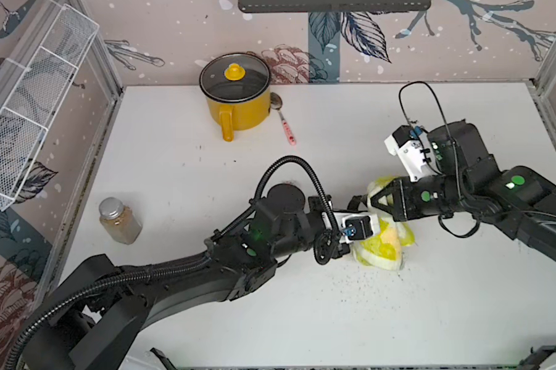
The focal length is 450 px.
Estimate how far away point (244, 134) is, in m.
1.109
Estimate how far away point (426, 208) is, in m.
0.668
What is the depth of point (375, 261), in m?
0.771
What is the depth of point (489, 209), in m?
0.549
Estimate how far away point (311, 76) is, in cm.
125.3
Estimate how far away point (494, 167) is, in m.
0.609
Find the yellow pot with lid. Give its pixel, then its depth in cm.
(236, 86), 110.4 cm
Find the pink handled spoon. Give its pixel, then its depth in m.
(276, 101), 1.187 m
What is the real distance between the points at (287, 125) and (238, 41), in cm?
25.7
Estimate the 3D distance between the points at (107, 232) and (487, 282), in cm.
77.4
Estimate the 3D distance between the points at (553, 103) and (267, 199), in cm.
97.9
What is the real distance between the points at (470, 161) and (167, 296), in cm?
41.0
